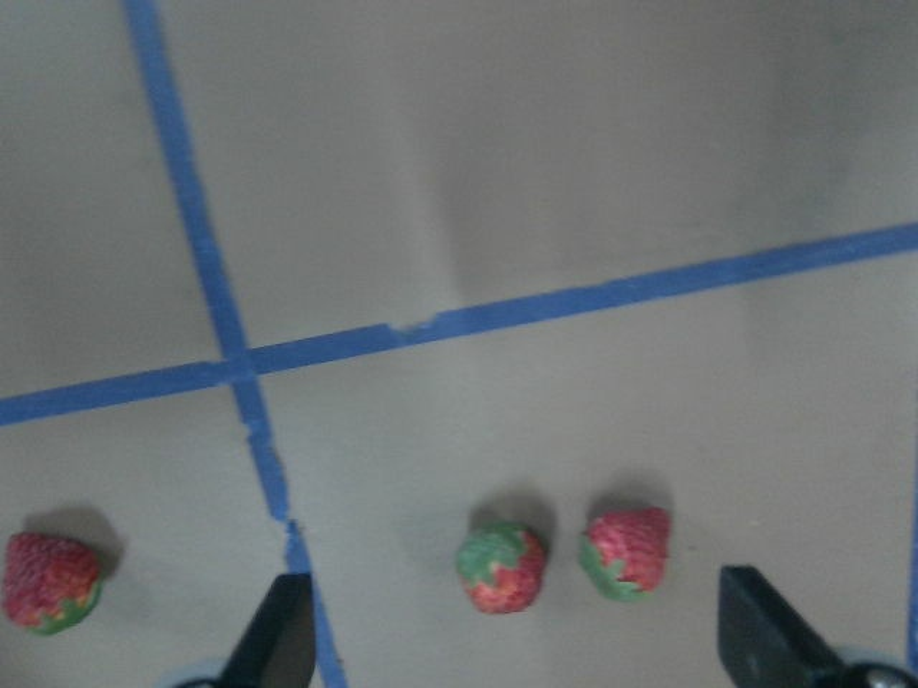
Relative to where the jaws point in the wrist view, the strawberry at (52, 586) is 0.034 metres down.
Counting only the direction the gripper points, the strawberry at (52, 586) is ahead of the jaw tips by 0.066 metres.
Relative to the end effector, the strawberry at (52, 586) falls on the left.
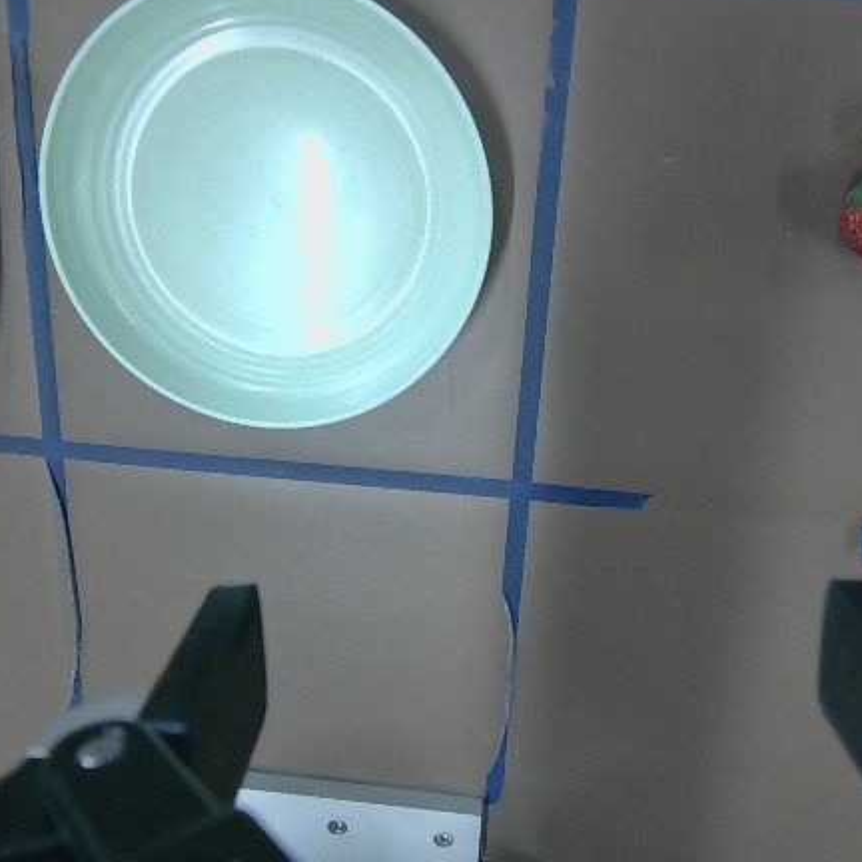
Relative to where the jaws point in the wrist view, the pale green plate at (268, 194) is 0.066 metres up.
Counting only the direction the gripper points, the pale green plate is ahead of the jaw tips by 0.276 metres.
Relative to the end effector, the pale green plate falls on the left.
